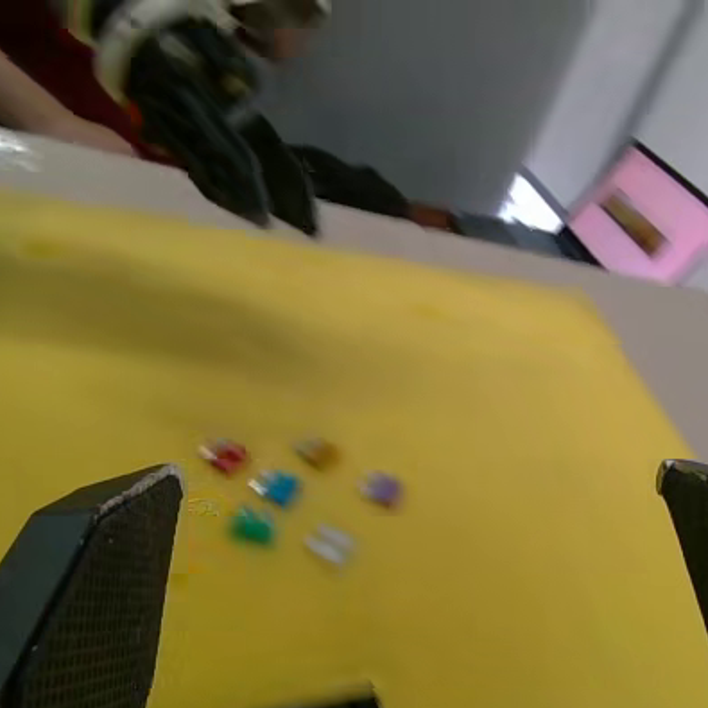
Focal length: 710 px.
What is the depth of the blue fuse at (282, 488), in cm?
33.1
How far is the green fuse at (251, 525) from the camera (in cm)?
30.4
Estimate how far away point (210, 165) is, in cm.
32.5
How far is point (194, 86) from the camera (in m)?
0.33
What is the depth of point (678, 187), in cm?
122.4
